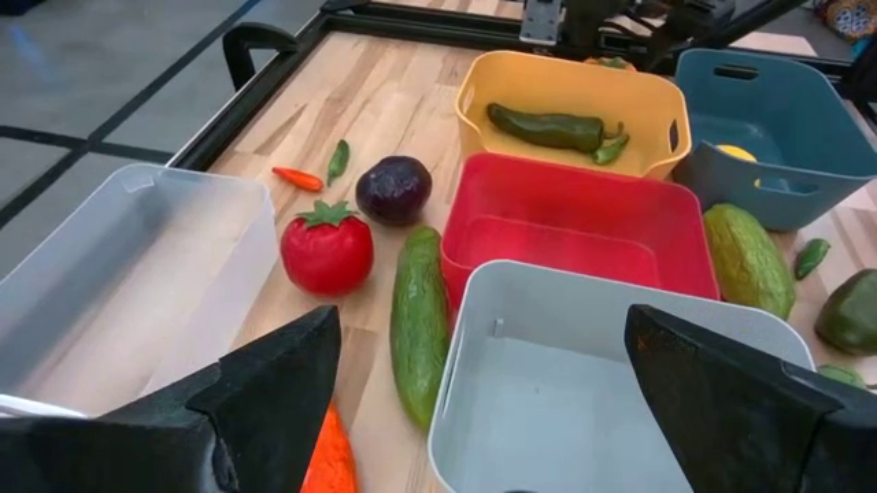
Measured from the gripper's fingertips, the closer of the tomato at (326, 247) and the yellow bin at (537, 84) is the tomato.
Given the green pepper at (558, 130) and the cucumber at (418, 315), the object more distant from the gripper's fingertips is the green pepper.
